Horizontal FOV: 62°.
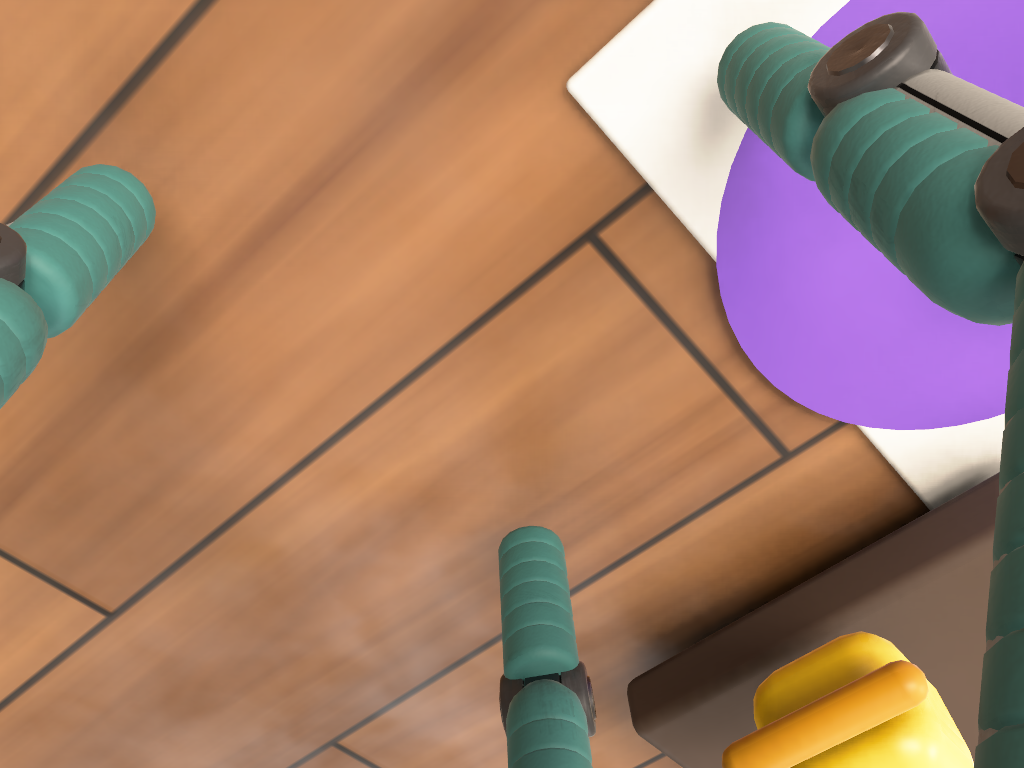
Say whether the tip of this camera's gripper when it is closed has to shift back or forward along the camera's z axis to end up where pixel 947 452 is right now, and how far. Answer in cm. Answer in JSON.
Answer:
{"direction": "forward", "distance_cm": 4.2}

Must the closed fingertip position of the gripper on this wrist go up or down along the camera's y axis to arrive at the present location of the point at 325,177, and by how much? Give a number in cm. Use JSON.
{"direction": "up", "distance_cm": 2.6}

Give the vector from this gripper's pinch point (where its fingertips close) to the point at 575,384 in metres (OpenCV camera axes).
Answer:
(0.023, 0.015, 0.030)

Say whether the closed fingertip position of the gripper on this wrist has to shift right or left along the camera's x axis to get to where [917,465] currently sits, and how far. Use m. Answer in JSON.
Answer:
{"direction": "right", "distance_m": 0.109}

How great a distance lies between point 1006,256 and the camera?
2.95 inches

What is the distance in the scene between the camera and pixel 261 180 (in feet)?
0.55

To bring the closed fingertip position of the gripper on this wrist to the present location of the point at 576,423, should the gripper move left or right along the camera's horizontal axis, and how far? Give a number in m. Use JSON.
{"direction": "right", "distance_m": 0.024}

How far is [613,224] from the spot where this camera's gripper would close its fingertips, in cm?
3.6

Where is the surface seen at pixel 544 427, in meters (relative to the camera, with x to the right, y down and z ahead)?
(0.008, 0.010, 0.202)

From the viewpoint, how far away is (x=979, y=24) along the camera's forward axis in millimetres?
153

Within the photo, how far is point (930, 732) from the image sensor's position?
0.503 ft

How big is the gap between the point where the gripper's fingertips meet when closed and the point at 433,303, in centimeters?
1.9

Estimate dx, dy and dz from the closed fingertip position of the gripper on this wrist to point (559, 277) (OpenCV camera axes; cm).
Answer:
(1.8, -0.8, 1.4)

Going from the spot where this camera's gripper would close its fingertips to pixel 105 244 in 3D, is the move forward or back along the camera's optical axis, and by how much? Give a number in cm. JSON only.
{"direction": "back", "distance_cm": 3.2}

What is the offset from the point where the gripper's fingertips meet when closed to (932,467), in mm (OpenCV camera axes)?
(113, 35, 44)

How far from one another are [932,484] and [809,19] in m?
0.12

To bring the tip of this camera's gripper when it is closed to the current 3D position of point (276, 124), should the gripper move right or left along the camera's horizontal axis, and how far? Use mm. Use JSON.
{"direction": "left", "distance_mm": 36}

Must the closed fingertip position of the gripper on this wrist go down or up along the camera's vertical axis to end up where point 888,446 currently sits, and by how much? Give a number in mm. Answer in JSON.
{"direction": "down", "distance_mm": 30}
